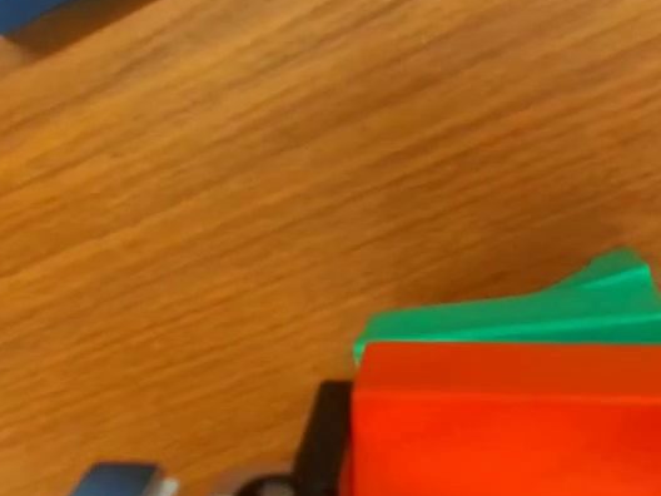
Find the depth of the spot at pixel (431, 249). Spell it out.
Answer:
twenty-three centimetres
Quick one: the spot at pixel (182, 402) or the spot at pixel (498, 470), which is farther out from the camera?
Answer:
the spot at pixel (182, 402)
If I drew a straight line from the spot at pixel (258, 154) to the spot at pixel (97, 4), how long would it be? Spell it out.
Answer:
five centimetres
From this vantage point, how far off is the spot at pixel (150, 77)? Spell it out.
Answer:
twenty-four centimetres
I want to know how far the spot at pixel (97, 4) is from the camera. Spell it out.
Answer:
twenty-four centimetres
